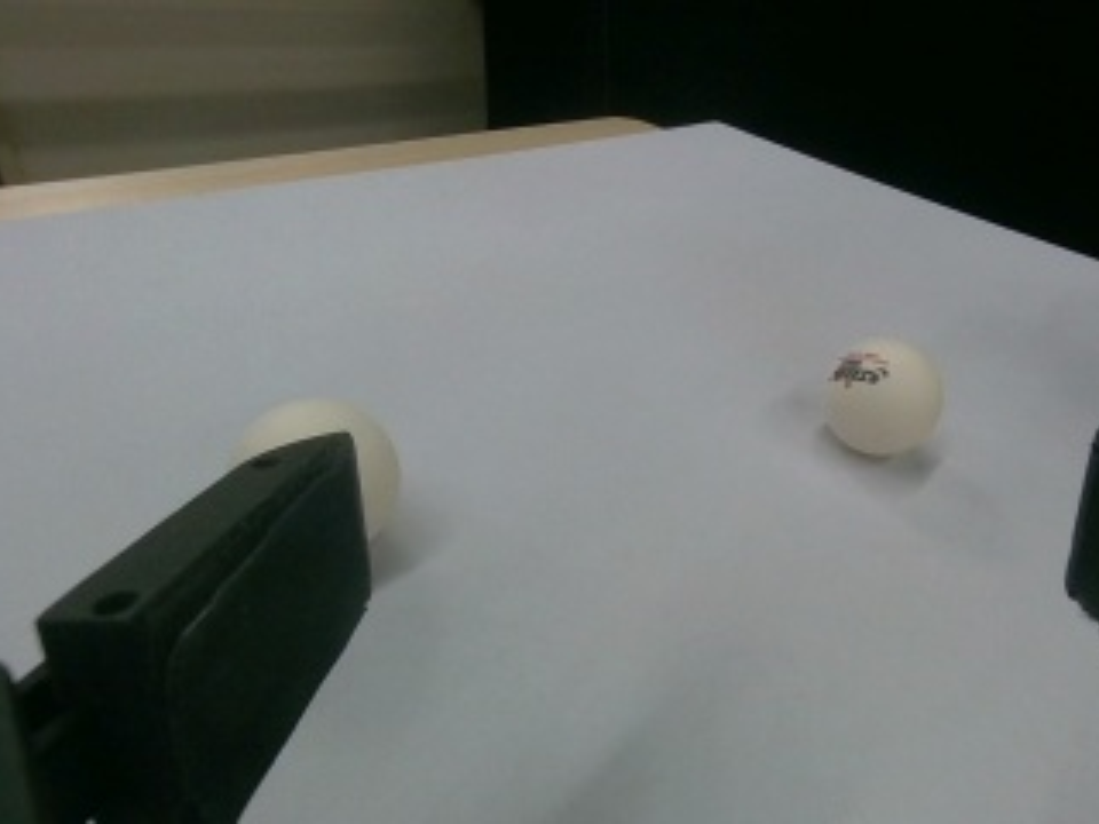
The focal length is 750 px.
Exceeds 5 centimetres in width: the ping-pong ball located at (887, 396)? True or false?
false
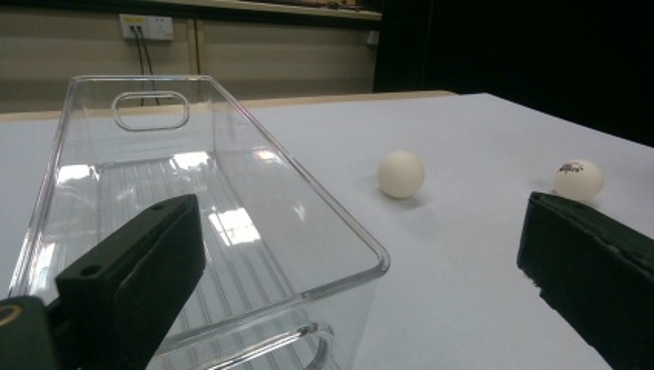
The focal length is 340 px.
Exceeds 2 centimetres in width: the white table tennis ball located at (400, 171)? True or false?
true
